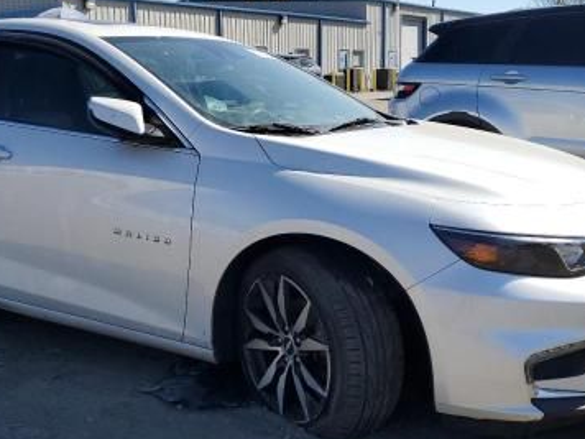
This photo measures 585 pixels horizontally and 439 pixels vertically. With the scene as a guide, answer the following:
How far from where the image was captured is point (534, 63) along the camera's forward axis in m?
7.66

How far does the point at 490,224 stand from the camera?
3.15 m

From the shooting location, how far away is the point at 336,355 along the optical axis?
3303mm

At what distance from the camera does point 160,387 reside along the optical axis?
395 centimetres

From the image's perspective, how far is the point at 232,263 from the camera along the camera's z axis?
11.6ft

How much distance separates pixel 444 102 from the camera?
7.94m

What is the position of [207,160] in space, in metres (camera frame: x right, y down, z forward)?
(-0.35, -0.24, 3.61)

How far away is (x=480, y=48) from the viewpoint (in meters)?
7.98

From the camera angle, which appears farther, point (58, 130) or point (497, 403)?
point (58, 130)

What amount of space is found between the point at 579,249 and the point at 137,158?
1.79 meters

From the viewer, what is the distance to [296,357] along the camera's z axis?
11.4 feet

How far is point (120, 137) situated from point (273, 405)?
1306mm

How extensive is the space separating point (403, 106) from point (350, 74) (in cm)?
3395

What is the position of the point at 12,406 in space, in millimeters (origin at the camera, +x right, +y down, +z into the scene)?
(-1206, 808, 3723)

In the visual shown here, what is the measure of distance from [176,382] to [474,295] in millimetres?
1542

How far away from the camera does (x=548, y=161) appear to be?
399cm

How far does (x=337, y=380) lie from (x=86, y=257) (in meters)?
1.28

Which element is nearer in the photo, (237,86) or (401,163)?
(401,163)

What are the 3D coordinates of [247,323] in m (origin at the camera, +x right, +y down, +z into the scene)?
(-0.18, 0.42, 3.59)

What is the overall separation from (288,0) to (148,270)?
45898 mm

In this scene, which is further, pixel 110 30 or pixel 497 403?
pixel 110 30
